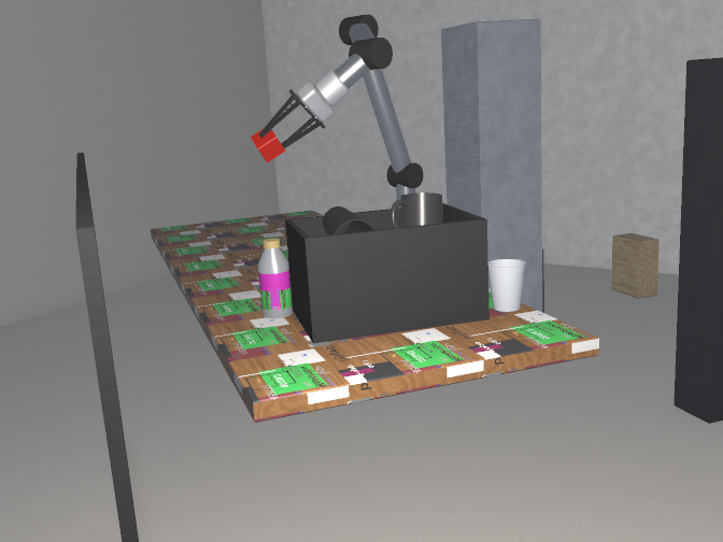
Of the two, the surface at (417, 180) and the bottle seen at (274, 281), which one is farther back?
the surface at (417, 180)

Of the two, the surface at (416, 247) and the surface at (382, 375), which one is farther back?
the surface at (416, 247)

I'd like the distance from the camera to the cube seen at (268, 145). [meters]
1.40 meters

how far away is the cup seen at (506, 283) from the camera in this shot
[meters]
1.31 meters

